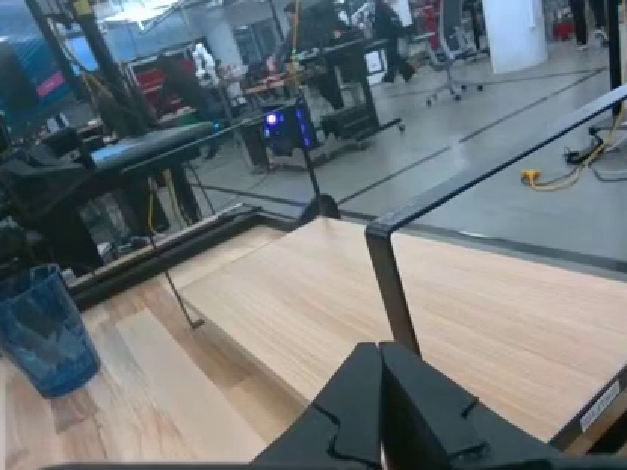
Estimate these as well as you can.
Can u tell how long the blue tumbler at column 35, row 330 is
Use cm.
13.2 cm
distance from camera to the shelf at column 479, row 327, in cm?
32.4 cm
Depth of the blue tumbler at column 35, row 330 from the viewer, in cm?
46.1 cm
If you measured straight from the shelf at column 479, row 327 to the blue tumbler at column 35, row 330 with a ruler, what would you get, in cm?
40.1 cm
